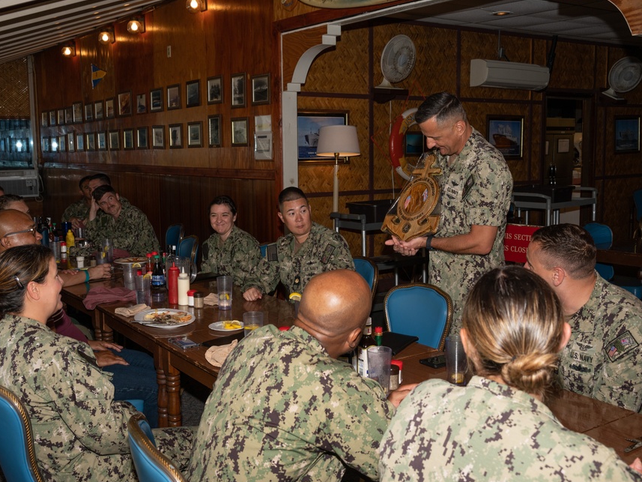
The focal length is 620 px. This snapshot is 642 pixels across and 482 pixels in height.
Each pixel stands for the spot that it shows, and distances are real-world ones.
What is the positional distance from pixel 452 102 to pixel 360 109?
448cm

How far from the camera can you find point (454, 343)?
2.35m

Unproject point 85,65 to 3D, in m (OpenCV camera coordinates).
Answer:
(-4.28, -3.18, 11.24)

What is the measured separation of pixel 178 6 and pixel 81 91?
420 centimetres

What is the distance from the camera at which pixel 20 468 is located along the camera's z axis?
82.4 inches

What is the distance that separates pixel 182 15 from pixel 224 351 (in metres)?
6.54

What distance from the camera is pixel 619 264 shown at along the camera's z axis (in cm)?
539

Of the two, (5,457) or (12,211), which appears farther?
(12,211)

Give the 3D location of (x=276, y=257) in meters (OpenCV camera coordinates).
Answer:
(-0.31, 0.11, 4.25)

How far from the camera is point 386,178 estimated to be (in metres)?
8.25

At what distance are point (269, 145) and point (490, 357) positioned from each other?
18.3ft

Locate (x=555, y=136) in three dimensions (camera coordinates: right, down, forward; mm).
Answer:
(3695, -1641, 9919)

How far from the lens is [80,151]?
38.5ft

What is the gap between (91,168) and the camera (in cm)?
1120

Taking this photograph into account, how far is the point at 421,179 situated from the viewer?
3.66 metres

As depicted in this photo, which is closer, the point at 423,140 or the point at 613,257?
the point at 613,257

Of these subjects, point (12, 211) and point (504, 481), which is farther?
point (12, 211)

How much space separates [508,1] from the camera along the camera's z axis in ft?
22.8

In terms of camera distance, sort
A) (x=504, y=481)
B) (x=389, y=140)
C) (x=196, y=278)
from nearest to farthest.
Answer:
(x=504, y=481) → (x=196, y=278) → (x=389, y=140)

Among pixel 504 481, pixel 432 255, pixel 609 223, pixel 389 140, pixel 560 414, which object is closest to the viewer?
pixel 504 481

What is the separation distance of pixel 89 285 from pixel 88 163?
25.2 ft

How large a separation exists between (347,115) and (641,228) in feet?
11.4

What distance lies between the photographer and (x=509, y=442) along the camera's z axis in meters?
1.23
